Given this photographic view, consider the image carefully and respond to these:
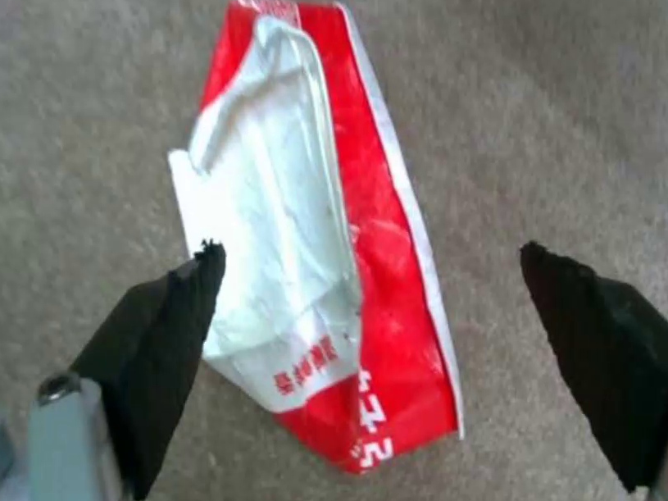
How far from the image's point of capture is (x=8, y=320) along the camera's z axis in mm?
143

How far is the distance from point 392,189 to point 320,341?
0.196 ft

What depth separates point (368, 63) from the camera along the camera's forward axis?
0.597ft

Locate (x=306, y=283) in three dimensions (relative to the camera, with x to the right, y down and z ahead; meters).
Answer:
(-0.010, 0.009, 0.147)

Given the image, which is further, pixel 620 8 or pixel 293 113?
pixel 620 8

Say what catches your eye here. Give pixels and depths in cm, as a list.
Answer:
- scrap [335,296]: 14.8 cm

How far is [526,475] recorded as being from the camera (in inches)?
7.18

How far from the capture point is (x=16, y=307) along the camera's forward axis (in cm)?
14.4

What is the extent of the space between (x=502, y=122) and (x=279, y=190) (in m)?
0.135

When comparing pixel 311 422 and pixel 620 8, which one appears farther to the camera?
pixel 620 8

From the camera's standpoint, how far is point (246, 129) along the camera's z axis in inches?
5.94

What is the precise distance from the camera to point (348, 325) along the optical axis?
149 mm

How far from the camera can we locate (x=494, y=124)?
0.214 m

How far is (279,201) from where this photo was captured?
0.487 ft

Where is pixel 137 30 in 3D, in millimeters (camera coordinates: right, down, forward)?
(-84, -71, 174)

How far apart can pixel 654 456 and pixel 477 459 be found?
0.106 m

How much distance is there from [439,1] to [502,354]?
146 millimetres

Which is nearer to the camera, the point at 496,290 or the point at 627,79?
the point at 496,290
